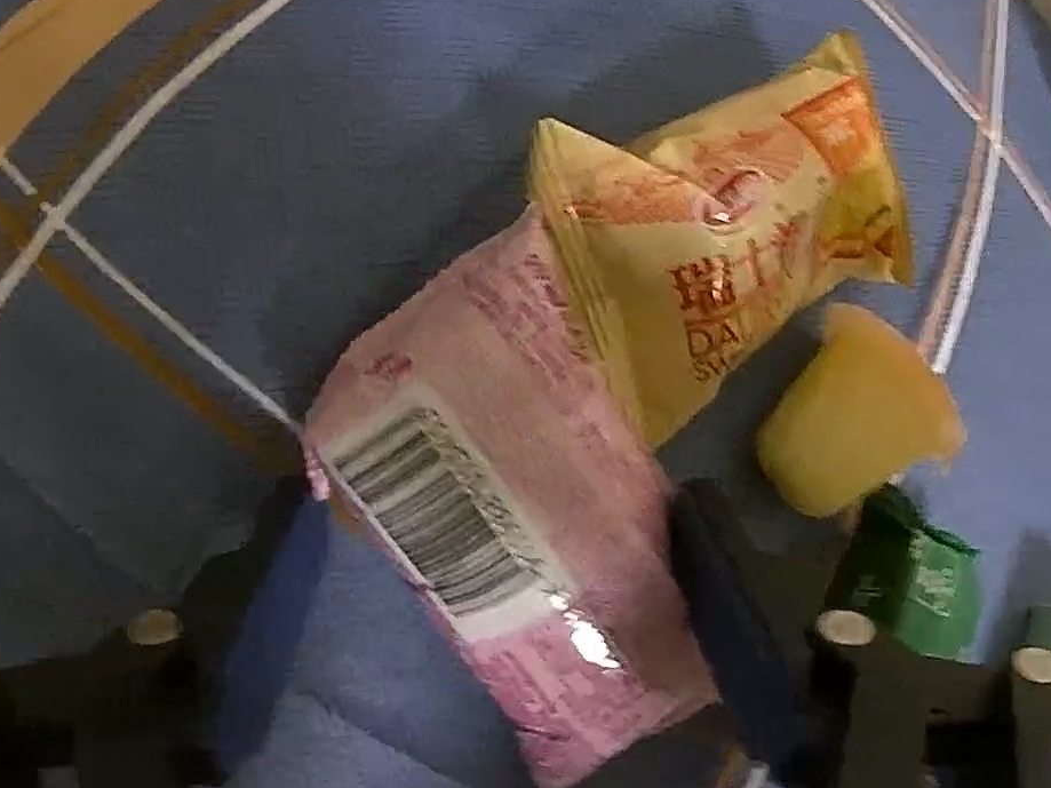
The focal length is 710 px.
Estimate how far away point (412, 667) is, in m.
0.121
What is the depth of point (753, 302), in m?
0.124
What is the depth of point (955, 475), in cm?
17.5
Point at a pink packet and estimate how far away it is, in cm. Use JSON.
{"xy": [467, 427], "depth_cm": 10.5}
